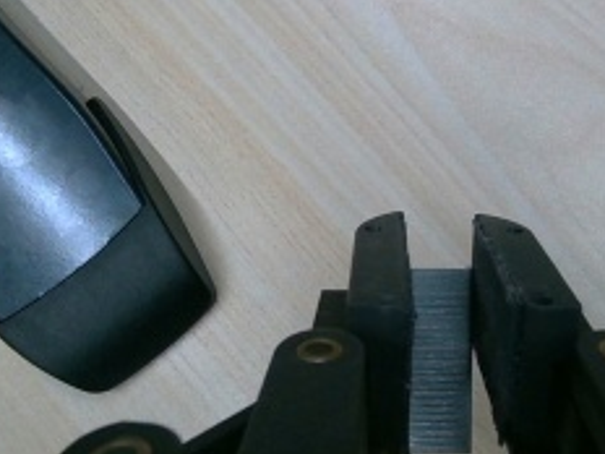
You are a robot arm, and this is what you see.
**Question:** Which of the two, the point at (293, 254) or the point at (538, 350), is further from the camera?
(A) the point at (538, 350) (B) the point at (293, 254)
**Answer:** (B)

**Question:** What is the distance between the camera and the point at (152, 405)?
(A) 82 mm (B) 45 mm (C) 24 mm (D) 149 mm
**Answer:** (D)

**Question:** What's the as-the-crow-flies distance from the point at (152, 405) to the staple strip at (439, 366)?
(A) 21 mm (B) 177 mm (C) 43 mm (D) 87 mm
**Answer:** (D)

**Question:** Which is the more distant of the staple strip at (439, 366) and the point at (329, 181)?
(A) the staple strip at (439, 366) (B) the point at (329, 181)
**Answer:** (B)

